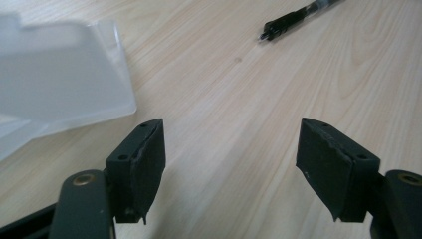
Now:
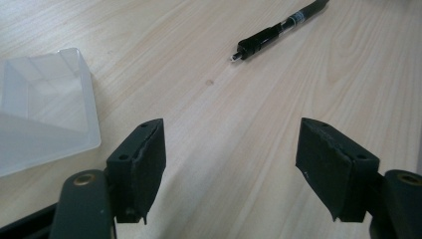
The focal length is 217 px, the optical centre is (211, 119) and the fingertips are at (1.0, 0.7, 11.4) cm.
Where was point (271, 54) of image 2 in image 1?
[296, 36]
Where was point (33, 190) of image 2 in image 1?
[75, 149]
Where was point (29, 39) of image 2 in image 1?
[63, 15]
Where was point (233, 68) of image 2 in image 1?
[260, 47]
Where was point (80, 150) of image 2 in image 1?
[116, 116]
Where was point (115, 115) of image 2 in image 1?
[148, 86]
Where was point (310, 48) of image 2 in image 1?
[334, 32]
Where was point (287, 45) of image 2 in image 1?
[311, 29]
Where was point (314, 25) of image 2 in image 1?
[337, 11]
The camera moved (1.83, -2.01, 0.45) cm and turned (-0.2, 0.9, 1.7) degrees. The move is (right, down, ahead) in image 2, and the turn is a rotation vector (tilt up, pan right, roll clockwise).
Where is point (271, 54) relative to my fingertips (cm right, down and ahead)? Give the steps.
Same point in image 1: (296, 36)
Lens distortion: small
With the camera's turn undone = (296, 36) rotated by (0.2, -0.9, -1.7) degrees = (290, 33)
Disparity in y = 33 − 54 = -21 px
Pixels from centre = 33 − 119 = -86 px
Depth = (focal length × move down − pixels from centre × move ahead) / disparity = (217 × (-2.01) − (-86) × 0.45) / (-21) = (-436.17 − (-38.7)) / (-21) = -397.47 / (-21) = 18.9 cm
Right of the camera = (x − centre x) × depth / focal length = (271 − 211) × 18.9 / 217 = 5.2 cm
Down from the camera = (y − centre y) × depth / focal length = (54 − 119) × 18.9 / 217 = -5.7 cm
Offset = (right, down, depth) − fingertips = (5.2, -5.7, 18.9) − (1.0, 0.7, 11.4) = (4.2, -6.4, 7.5) cm
If I closed now, would that point be between the fingertips? no
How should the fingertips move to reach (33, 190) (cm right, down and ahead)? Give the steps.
Same point in image 1: (75, 149)
Lens distortion: small
With the camera's turn undone = (75, 149) rotated by (0.2, -0.9, -1.7) degrees = (71, 153)
Disparity in x = 71 − 33 = 38 px
Pixels from centre = 71 − 211 = -140 px
Depth = (focal length × move right − pixels from centre × move ahead) / disparity = (217 × 1.83 − (-140) × 0.45) / 38 = (397.11 − (-63)) / 38 = 460.11 / 38 = 12.1 cm
Right of the camera = (x − centre x) × depth / focal length = (33 − 211) × 12.1 / 217 = -9.9 cm
Down from the camera = (y − centre y) × depth / focal length = (190 − 119) × 12.1 / 217 = 4.0 cm
Offset = (right, down, depth) − fingertips = (-9.9, 4.0, 12.1) − (1.0, 0.7, 11.4) = (-10.9, 3.3, 0.7) cm
If I closed now, would that point be between the fingertips? no
